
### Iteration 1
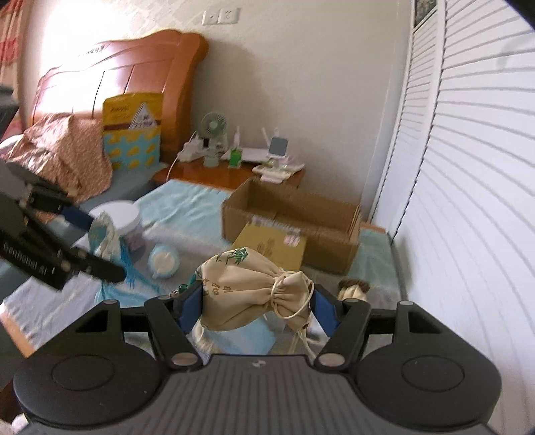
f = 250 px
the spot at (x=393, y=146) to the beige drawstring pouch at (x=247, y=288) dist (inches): 37
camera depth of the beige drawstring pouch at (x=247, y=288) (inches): 5
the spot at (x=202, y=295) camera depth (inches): 5
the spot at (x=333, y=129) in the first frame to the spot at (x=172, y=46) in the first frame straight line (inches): 32

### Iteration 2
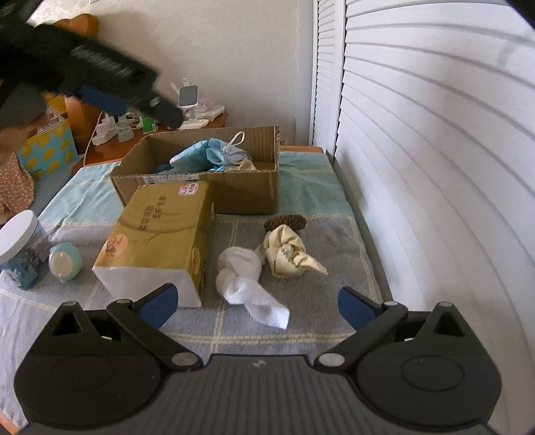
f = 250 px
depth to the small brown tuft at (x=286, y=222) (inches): 10
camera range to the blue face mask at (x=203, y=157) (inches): 13
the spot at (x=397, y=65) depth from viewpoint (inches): 7

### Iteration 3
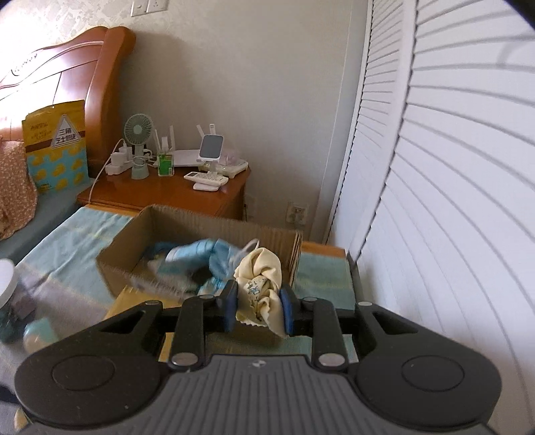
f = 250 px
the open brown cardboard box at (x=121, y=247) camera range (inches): 11
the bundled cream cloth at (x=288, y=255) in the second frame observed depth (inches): 9

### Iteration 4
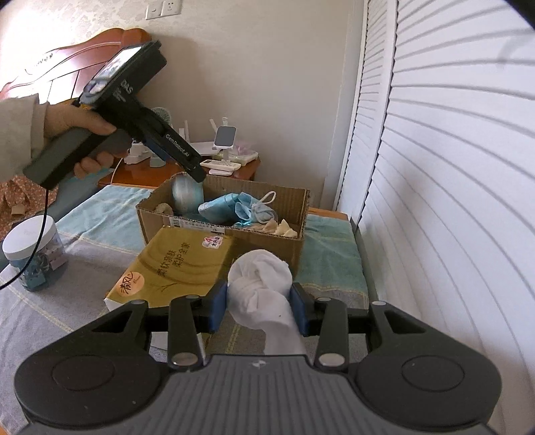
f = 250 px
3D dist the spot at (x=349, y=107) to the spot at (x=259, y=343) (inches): 34

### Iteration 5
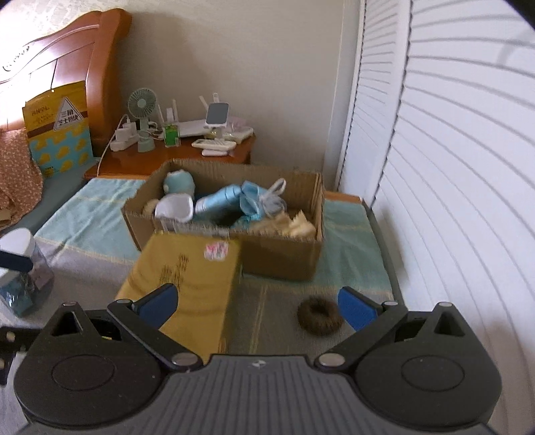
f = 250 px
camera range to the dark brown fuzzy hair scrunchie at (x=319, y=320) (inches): 8
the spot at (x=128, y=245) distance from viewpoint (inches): 12
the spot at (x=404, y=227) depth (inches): 11

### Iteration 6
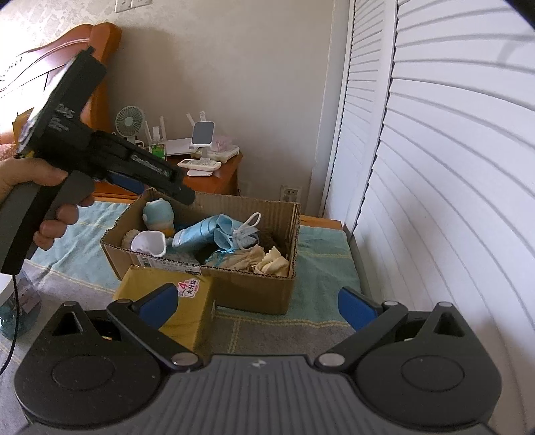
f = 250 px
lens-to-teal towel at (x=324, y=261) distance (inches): 14
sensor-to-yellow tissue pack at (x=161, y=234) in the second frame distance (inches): 8
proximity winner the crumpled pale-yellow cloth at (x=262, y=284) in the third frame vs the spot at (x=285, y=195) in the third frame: crumpled pale-yellow cloth at (x=262, y=284) in the third frame
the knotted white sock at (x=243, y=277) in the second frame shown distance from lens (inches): 8
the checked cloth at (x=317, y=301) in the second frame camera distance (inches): 9
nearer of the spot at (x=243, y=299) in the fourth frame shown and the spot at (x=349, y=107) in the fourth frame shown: spot at (x=243, y=299) in the fourth frame shown
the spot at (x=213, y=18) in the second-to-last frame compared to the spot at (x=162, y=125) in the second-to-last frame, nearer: spot at (x=213, y=18) in the second-to-last frame
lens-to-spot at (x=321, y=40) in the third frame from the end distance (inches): 27
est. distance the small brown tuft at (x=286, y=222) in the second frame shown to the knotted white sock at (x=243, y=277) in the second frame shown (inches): 3
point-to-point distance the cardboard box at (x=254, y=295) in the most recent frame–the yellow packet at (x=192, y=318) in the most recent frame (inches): 3
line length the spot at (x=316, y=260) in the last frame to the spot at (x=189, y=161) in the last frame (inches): 21
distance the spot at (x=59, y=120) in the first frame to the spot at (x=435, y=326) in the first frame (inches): 51
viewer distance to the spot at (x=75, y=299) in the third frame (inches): 10
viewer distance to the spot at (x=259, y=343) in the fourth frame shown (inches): 9
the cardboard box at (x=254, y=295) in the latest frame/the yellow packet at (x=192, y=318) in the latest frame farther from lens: cardboard box
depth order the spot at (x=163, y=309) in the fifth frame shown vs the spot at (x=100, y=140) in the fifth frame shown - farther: spot at (x=100, y=140) in the fifth frame shown
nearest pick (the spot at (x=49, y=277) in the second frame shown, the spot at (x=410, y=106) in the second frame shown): spot at (x=410, y=106) in the second frame shown
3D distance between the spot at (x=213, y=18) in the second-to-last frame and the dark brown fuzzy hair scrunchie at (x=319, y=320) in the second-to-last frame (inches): 38
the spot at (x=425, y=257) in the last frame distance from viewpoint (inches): 8
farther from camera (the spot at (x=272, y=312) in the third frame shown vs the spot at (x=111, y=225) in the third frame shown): spot at (x=111, y=225) in the third frame shown
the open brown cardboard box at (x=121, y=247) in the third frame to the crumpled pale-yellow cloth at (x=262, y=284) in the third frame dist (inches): 9
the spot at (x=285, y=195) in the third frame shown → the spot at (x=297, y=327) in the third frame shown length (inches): 35
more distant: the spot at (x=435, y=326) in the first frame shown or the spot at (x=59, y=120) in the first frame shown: spot at (x=59, y=120) in the first frame shown
